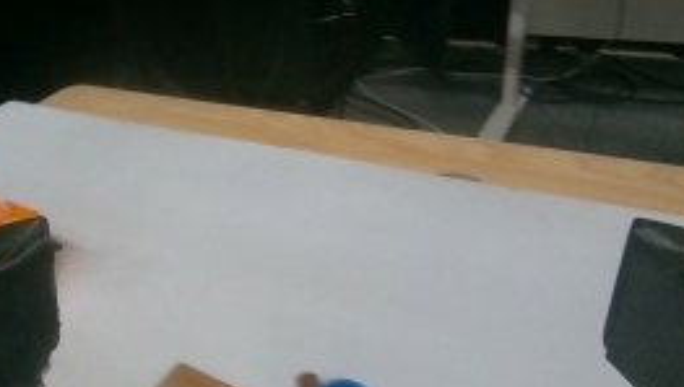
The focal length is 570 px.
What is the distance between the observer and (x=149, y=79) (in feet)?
5.800

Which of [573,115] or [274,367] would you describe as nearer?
[274,367]

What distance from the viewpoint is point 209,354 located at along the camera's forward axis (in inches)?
12.65

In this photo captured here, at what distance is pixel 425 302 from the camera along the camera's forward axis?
346 mm

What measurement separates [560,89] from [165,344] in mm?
1826

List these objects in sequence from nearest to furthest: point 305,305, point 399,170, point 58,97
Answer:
point 305,305
point 399,170
point 58,97

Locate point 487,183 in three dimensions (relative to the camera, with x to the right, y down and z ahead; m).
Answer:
(0.108, -0.008, 0.442)

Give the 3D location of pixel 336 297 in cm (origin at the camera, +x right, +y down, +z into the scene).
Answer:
(-0.4, 6.5, 35.4)

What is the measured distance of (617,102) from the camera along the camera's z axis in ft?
5.945

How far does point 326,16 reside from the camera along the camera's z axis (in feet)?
6.322

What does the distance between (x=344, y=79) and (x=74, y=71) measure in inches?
35.72

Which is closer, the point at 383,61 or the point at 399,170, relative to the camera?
the point at 399,170

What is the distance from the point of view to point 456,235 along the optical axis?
1.297 feet

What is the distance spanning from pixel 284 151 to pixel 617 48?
74.95 inches

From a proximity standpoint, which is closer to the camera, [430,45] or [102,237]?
[102,237]

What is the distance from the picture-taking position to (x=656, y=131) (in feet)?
5.476

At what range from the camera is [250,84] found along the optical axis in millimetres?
1740

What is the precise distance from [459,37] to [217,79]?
40.96 inches

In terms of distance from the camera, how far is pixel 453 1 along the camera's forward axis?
2239mm

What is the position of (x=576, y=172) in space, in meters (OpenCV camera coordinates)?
(0.186, -0.016, 0.481)

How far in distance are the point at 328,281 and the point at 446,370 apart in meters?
0.095

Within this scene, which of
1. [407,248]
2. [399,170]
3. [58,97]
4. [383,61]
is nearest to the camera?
[407,248]

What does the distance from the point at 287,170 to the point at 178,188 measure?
0.095 metres
